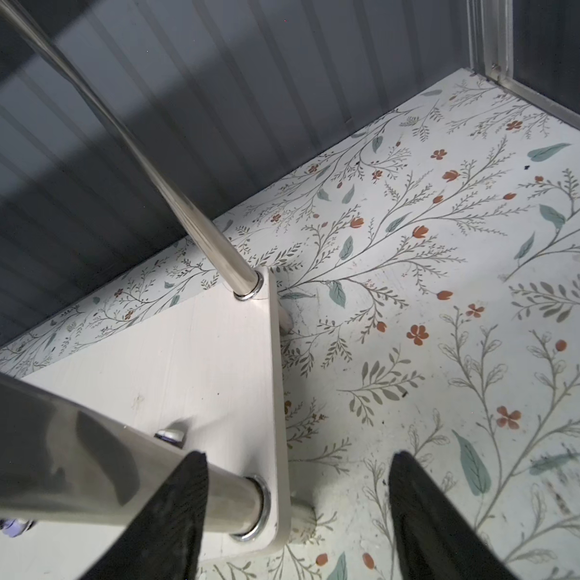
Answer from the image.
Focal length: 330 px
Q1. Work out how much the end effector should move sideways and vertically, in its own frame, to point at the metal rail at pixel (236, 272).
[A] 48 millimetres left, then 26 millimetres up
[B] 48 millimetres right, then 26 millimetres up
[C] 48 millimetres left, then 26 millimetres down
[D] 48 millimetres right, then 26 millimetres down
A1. [C] 48 millimetres left, then 26 millimetres down

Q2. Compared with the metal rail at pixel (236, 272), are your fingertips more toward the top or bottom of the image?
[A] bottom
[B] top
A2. [A] bottom

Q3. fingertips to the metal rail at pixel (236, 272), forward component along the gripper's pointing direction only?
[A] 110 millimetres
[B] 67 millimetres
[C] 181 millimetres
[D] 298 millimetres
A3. [C] 181 millimetres

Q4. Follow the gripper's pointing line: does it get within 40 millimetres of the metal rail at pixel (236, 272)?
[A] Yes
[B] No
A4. [B] No

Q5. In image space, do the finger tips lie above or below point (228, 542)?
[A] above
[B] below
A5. [A] above

